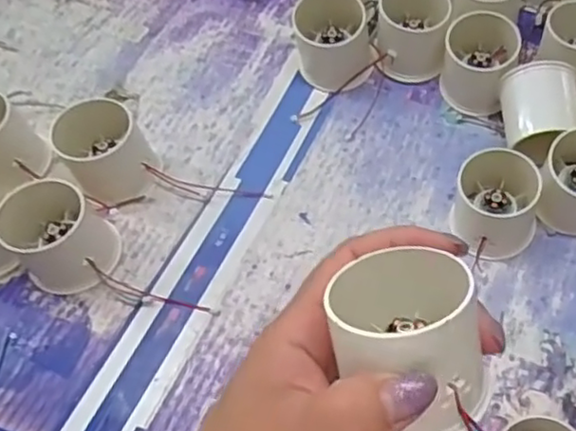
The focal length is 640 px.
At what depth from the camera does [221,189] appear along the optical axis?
46.5 centimetres

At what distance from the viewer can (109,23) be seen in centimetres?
57.6

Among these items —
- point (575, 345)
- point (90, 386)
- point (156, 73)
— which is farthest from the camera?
point (156, 73)

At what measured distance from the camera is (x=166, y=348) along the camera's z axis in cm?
41.0

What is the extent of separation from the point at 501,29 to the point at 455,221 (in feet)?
0.488

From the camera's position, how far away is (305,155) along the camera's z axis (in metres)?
0.467

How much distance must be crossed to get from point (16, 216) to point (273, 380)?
0.258 meters

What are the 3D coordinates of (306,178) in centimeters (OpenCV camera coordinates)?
(1.5, -2.6, 45.8)

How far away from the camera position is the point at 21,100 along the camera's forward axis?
53.1 cm

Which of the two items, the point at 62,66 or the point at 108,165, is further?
the point at 62,66

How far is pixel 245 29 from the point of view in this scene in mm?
539

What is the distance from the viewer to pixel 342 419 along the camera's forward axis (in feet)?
0.639

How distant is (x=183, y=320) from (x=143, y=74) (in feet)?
0.696

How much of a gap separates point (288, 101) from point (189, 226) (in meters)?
0.120

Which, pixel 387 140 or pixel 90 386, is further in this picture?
pixel 387 140

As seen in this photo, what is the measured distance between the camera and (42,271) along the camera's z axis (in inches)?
17.65

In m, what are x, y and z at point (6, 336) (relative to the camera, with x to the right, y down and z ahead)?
(-0.165, 0.074, 0.430)

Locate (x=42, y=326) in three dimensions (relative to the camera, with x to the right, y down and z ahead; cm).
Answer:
(-14.6, 6.9, 43.2)

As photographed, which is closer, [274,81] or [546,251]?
[546,251]

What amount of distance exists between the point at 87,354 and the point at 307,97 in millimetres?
231

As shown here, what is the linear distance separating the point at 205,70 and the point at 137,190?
0.384 feet

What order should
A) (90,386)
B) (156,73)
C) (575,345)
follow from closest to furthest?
(575,345), (90,386), (156,73)

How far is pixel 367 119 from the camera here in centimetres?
47.2
